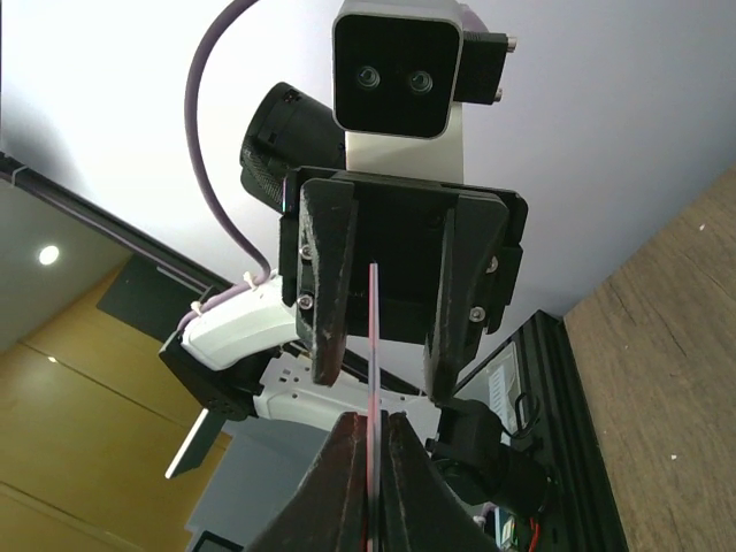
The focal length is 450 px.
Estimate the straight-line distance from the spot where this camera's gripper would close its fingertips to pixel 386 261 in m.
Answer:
0.101

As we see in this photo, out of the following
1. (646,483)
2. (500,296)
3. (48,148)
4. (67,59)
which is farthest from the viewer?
(48,148)

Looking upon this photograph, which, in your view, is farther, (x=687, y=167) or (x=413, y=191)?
(x=687, y=167)

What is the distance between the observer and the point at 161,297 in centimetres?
89.7

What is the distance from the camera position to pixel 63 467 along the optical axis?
279.5cm

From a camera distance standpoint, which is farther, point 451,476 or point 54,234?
point 54,234

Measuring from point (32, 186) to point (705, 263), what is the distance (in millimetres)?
1003

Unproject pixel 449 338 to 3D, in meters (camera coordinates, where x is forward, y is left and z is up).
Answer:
(0.119, -0.022, -0.017)

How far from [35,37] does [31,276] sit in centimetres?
265.8

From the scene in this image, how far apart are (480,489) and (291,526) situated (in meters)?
0.454

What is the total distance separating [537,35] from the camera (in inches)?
20.82

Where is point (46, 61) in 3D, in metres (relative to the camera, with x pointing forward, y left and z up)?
(0.657, 0.472, 0.317)

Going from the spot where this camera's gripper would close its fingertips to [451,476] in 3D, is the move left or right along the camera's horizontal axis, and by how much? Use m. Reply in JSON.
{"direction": "right", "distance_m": 0.084}

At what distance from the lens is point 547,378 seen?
1.929 feet

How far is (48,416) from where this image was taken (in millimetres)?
2908

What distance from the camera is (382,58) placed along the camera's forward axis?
0.487 feet

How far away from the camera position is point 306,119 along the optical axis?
24.8 cm

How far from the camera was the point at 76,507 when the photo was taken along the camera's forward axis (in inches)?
107.02

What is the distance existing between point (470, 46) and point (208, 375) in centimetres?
40.3

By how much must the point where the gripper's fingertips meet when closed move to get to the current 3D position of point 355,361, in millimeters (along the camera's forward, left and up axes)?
(748, 20, -126)

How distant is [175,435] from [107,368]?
2.268 ft

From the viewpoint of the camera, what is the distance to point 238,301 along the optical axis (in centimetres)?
39.6

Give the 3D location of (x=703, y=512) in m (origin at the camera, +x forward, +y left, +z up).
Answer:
(0.337, -0.256, -0.179)

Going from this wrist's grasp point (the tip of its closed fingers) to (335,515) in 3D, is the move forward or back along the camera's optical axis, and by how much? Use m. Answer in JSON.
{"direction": "back", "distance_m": 0.039}

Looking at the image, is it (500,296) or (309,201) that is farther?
(500,296)

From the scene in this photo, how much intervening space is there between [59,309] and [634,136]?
3712mm

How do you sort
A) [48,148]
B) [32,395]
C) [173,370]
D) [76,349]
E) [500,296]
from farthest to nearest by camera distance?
[76,349] > [32,395] > [48,148] > [173,370] > [500,296]
